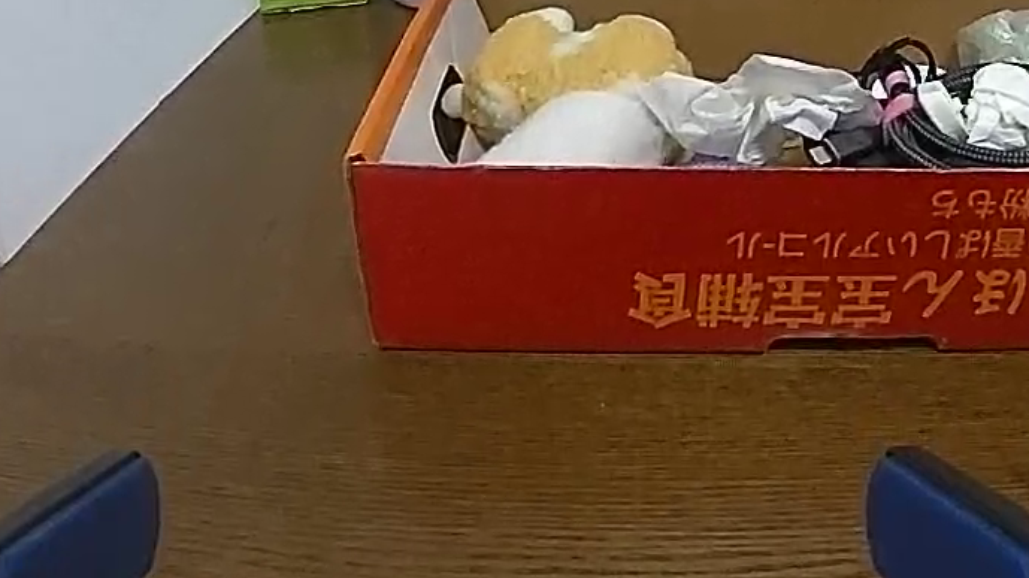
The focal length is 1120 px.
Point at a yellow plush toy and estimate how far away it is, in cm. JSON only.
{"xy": [571, 66], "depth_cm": 42.5}
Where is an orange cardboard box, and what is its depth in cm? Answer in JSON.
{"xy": [825, 268], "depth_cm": 34.1}
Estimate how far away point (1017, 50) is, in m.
0.48
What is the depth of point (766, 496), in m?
0.30
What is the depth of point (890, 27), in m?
0.53
